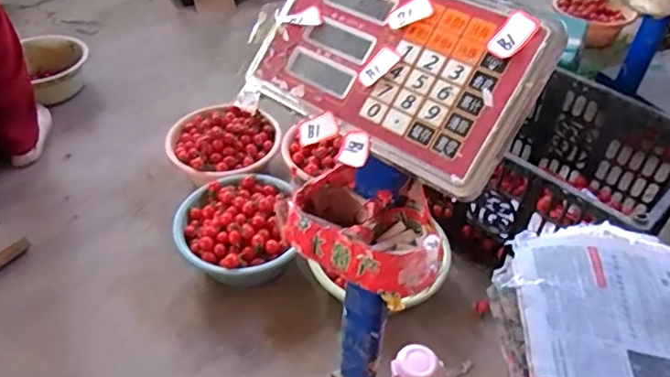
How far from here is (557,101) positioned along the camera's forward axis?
1164 mm

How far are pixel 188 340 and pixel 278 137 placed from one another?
1.615 feet

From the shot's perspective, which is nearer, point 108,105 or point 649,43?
point 649,43

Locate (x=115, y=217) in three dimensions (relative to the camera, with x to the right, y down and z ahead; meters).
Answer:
(-0.493, 0.065, 1.209)

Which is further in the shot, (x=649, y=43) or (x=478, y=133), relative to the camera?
(x=649, y=43)

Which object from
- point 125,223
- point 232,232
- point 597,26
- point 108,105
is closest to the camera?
point 232,232

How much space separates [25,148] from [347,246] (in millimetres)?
1082

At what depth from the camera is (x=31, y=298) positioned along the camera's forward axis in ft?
3.308

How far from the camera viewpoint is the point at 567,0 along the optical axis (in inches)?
70.22

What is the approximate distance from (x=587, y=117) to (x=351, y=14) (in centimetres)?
84.1

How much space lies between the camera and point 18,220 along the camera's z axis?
1.204 meters

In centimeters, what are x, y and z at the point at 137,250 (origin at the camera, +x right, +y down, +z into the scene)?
(-40.1, 12.5, 109.3)

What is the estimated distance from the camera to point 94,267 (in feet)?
3.489

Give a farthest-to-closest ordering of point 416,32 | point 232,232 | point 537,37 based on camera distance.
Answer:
point 232,232, point 416,32, point 537,37

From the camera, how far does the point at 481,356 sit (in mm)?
959

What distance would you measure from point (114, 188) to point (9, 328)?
40.2cm

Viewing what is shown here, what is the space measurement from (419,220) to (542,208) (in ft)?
1.564

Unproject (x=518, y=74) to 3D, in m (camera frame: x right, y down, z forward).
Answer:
(0.133, -0.083, 0.392)

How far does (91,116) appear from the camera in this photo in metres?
1.420

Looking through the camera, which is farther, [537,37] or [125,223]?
[125,223]

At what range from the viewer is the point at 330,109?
0.459 m

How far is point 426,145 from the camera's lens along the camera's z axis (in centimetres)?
41.3

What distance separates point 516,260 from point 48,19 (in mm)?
1765
